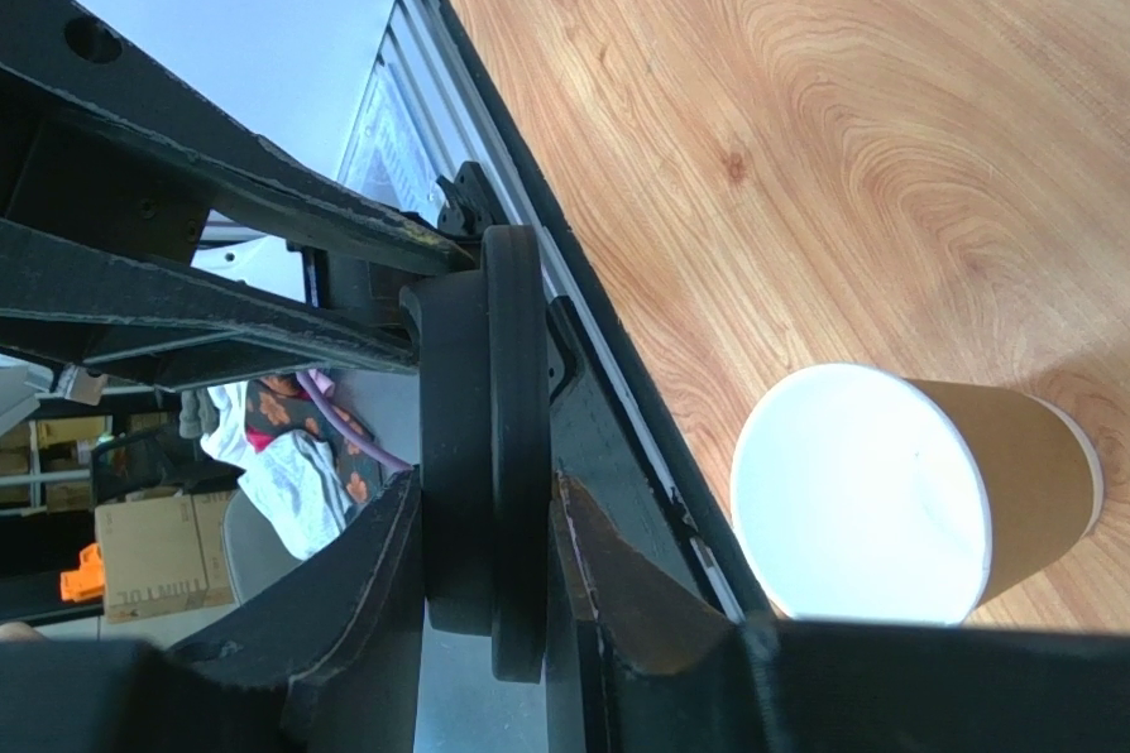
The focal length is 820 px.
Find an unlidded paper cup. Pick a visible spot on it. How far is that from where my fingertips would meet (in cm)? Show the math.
Where the fingertips would meet: at (479, 482), depth ≈ 14.9 cm
Unlidded paper cup: at (917, 488), depth ≈ 31.7 cm
Ahead = object depth - fingertip depth = 31.7 - 14.9 = 16.8 cm
Right of the fingertips ≈ 17.0 cm
Down from the fingertips ≈ 2.2 cm
Straight-line distance = √(ahead² + right² + down²) = √(16.8² + 17.0² + 2.2²) = 24.0 cm
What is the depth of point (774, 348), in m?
0.383
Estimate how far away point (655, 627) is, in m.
0.075
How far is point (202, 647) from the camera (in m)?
0.071
